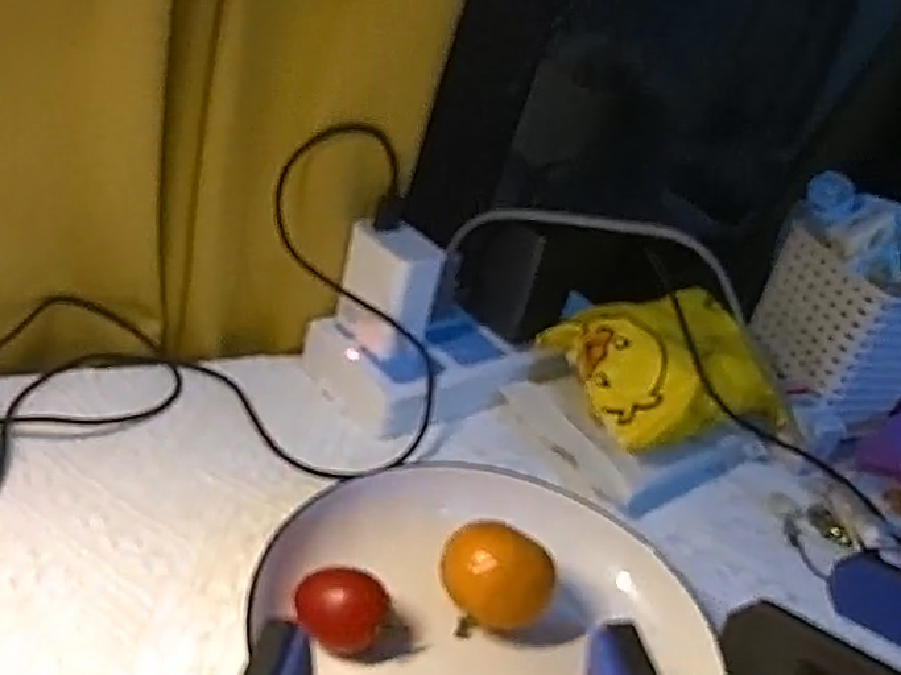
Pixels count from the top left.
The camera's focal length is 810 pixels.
> If the image is turned a quarter turn clockwise, does the small orange @ (496, 571) end up lower or higher than the red tomato @ (342, 607)?
1) lower
2) higher
1) lower
> Would a gripper moving from the red tomato @ (342, 607) to the small orange @ (496, 571) need to go leftward in the frame?
1) yes
2) no
2) no
